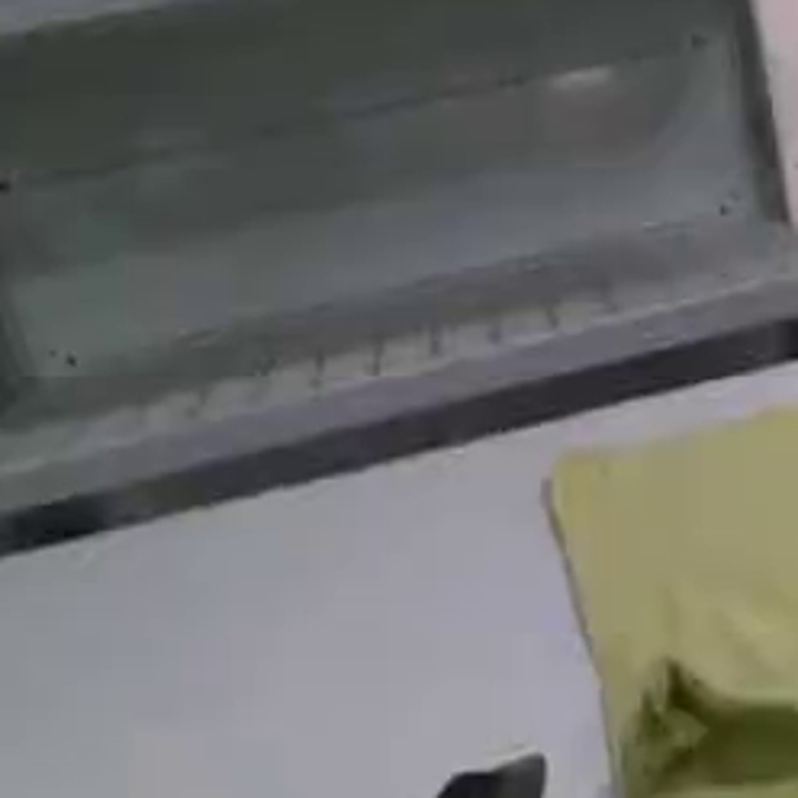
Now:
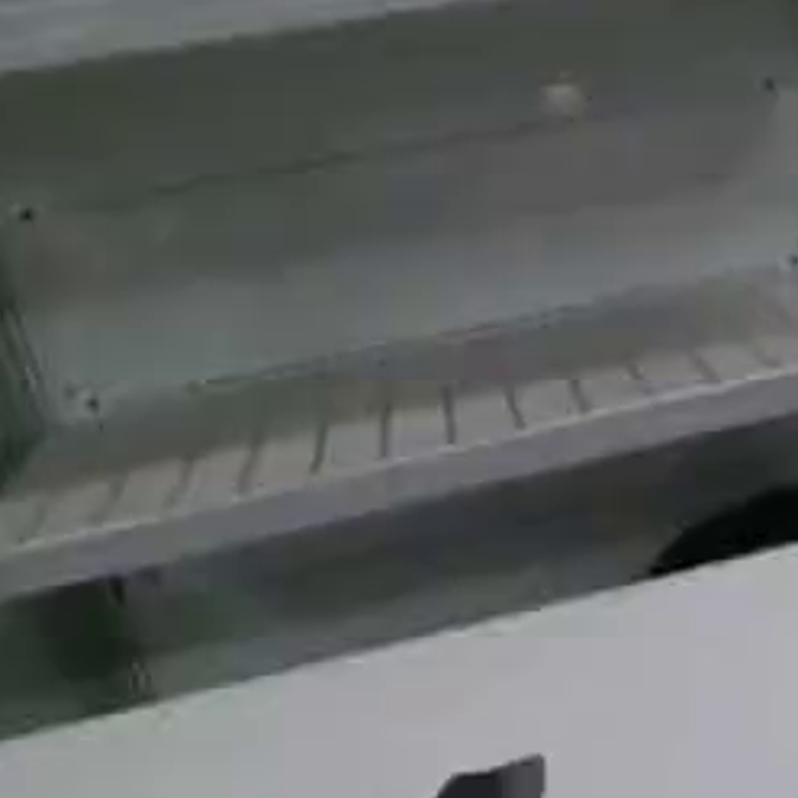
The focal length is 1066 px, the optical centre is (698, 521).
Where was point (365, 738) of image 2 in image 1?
[177, 568]
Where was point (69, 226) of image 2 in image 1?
[44, 197]
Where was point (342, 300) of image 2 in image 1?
[298, 260]
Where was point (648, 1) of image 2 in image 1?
out of view
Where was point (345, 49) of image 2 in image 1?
[289, 24]
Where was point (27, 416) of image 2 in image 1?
[10, 373]
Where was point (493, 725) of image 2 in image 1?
[277, 553]
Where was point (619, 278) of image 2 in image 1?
[558, 232]
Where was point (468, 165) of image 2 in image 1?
[409, 129]
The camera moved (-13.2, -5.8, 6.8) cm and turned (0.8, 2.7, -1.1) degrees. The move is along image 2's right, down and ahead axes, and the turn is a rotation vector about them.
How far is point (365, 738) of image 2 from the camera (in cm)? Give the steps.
Same point in image 1: (177, 568)
Lens distortion: small
With the camera's turn undone = (177, 568) rotated by (-0.8, -2.7, 1.1) degrees = (112, 574)
Shift in x = 112 - 365 = -253 px
Pixels from centre = 112 - 698 = -586 px
Depth = (focal length * move right - pixels from centre * move ahead) / shift = (1066 * (-13.2) - (-586) * 6.8) / (-253) = (-14071.2 - (-3984.8)) / (-253) = -10086.4 / (-253) = 39.9 cm
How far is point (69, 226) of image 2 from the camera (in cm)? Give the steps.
Same point in image 1: (44, 197)
Lens distortion: small
With the camera's turn undone = (44, 197) rotated by (-0.8, -2.7, 1.1) degrees = (-18, 190)
Shift in x = -18 - 69 = -87 px
Pixels from centre = -18 - 698 = -716 px
Depth = (focal length * move right - pixels from centre * move ahead) / shift = (1066 * (-13.2) - (-716) * 6.8) / (-87) = (-14071.2 - (-4868.8)) / (-87) = -9202.4 / (-87) = 105.8 cm
